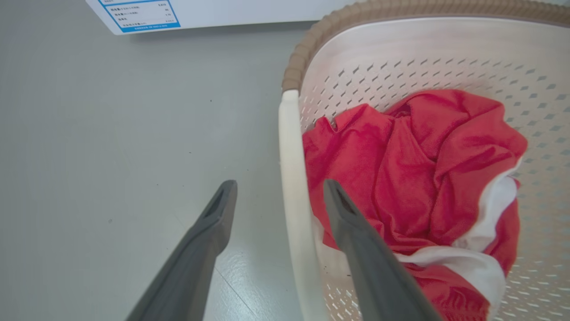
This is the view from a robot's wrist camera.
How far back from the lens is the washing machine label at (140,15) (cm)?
~23.3 cm
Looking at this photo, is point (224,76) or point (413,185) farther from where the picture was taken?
point (224,76)
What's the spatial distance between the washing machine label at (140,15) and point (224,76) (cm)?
~10.8 cm
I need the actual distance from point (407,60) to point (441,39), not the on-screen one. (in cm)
~2.8 cm
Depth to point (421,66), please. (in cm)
~19.5 cm
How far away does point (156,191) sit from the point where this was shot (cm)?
~23.7 cm
